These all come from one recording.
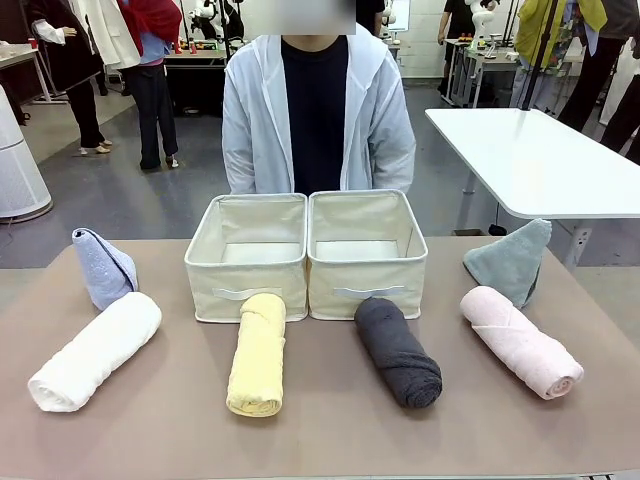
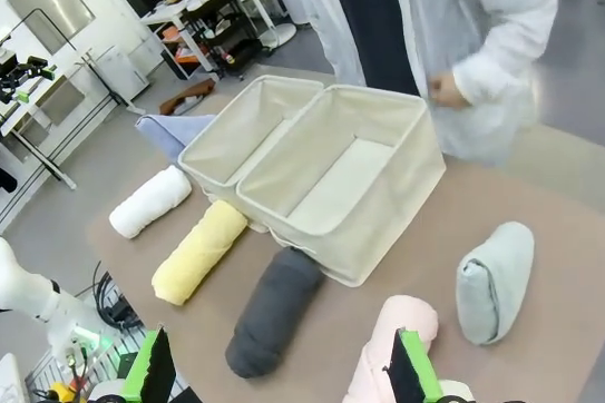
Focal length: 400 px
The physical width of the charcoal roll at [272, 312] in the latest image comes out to 8.5 cm.
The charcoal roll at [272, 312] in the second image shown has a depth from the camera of 57.9 cm.
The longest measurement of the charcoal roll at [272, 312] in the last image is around 20.7 cm.
